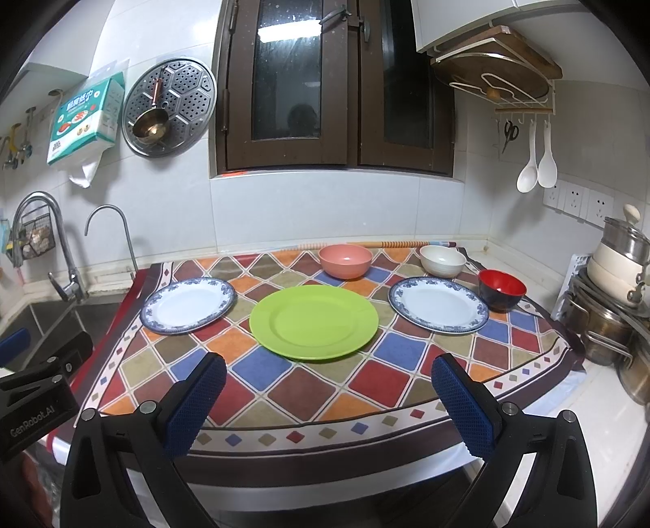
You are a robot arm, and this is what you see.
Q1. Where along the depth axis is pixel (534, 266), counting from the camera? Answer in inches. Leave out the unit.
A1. 22.5

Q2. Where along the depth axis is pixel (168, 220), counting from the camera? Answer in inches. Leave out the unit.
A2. 21.2

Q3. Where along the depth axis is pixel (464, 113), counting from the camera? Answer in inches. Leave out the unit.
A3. 22.8

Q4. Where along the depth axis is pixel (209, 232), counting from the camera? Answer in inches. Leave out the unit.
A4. 22.9

